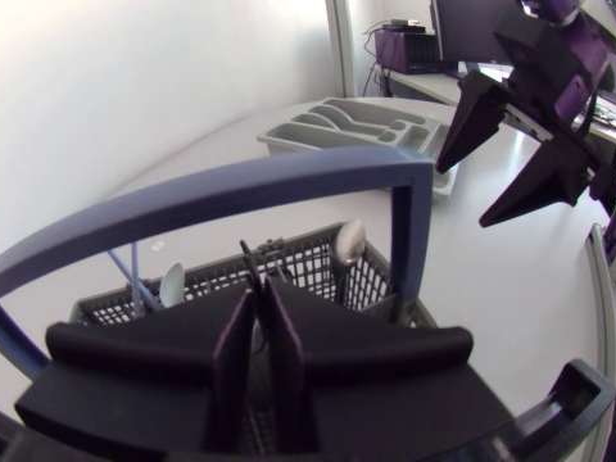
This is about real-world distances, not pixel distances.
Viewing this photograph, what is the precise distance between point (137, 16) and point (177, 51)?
0.481 feet

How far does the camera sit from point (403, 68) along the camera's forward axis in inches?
44.01

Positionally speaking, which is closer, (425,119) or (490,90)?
(490,90)

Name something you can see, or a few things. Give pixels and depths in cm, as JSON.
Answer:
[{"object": "arched blue handle", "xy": [234, 193], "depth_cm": 7.7}, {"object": "thin metal stem", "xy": [252, 257], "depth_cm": 19.9}]

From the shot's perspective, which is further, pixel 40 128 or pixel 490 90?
pixel 40 128

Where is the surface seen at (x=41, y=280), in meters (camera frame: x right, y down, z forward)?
(-0.438, 0.096, 0.331)

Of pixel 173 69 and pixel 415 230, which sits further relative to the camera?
pixel 173 69

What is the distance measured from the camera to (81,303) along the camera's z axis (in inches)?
6.41

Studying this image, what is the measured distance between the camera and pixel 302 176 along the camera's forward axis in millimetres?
85

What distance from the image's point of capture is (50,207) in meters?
0.42

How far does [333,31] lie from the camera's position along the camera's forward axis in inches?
29.81

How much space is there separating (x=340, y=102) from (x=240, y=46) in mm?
369

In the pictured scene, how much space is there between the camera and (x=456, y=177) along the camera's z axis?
464 mm

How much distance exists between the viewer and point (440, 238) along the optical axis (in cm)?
36.0

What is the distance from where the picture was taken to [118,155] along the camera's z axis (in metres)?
0.53

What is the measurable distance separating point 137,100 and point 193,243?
403mm

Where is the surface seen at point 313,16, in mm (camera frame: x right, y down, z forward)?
(62, -886, 975)

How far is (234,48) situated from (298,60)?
0.35 meters
